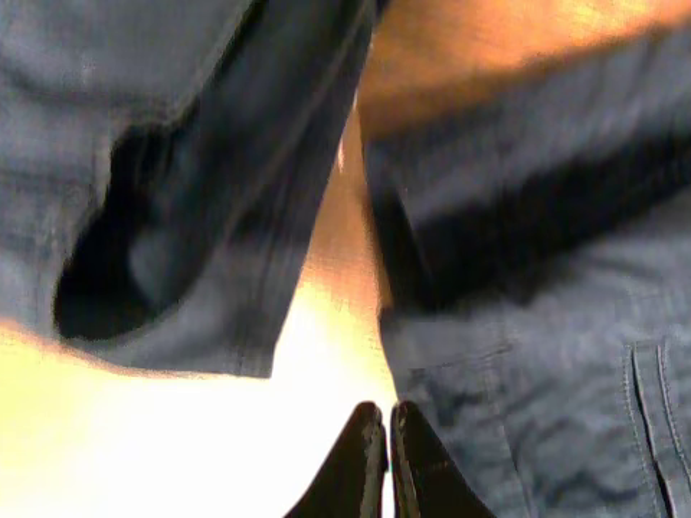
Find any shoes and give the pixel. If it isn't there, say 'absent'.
absent

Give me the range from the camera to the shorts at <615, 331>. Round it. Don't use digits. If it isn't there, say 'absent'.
twenty-one centimetres

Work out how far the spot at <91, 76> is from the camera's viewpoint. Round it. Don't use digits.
ten centimetres

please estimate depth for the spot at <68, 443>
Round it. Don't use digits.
twenty centimetres

